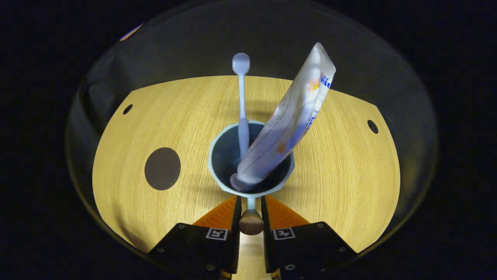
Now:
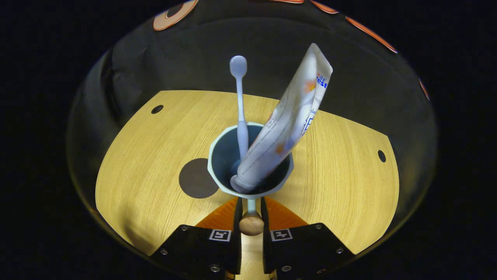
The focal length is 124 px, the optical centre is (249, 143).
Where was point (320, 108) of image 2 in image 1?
hidden
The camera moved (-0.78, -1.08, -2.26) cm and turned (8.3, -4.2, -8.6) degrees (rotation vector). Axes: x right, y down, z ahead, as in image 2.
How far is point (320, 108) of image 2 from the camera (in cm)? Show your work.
Same point in image 1: hidden, so can't triangulate
Depth by eye ≈ 33.1 cm
